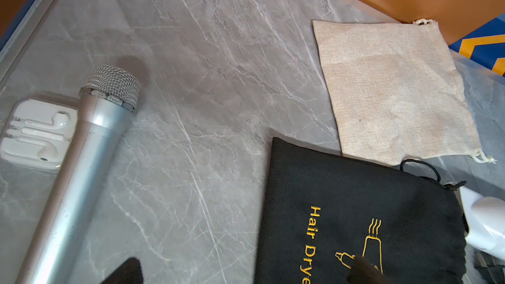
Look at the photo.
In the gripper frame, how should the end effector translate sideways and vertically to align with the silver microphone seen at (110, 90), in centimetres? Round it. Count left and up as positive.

+12, +4

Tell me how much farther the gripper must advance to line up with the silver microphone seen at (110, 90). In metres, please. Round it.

0.14

